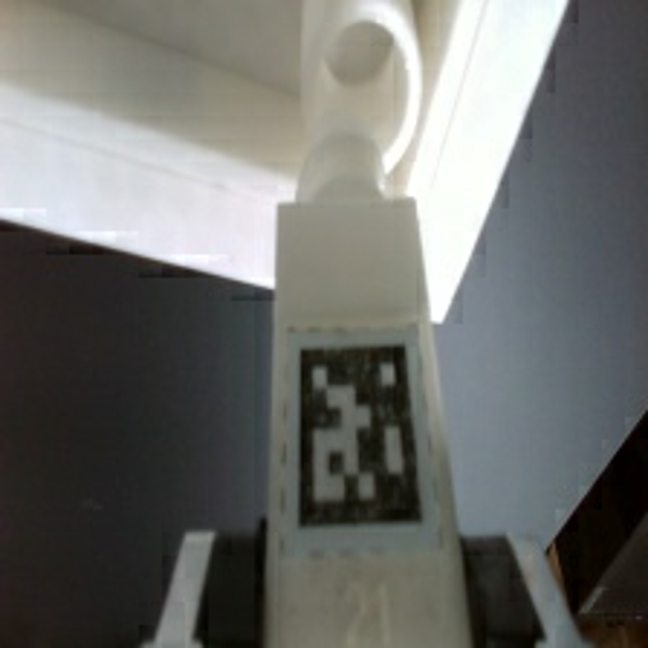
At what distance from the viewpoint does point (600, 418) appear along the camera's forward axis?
24.3 centimetres

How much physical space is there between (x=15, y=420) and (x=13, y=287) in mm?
54

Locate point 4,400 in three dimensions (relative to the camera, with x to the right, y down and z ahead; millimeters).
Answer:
(-151, 21, 212)

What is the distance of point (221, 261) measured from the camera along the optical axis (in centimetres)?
14.4

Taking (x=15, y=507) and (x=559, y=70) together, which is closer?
(x=559, y=70)

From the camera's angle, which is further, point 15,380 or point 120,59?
point 15,380

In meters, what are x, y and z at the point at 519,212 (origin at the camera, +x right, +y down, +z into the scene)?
(0.075, -0.024, 0.181)

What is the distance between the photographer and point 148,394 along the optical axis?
0.708ft

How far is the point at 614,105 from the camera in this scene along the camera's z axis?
0.536ft

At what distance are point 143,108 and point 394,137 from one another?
70 millimetres

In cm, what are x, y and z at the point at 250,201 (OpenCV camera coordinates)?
(-2.3, -2.0, 13.5)

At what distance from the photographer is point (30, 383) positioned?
0.208 meters

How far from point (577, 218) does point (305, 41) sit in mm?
122

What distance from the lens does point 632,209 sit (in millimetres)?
184

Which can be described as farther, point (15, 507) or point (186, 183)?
point (15, 507)

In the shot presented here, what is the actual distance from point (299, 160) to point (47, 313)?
124mm

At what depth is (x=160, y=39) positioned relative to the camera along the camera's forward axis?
0.458ft

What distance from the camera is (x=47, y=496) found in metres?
0.247

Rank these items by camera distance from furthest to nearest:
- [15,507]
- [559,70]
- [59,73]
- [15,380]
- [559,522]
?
1. [559,522]
2. [15,507]
3. [15,380]
4. [559,70]
5. [59,73]

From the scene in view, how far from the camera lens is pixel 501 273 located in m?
0.195

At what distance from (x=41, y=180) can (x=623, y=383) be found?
0.835 ft

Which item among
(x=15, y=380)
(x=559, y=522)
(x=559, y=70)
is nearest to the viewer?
(x=559, y=70)

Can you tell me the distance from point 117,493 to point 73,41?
158 millimetres
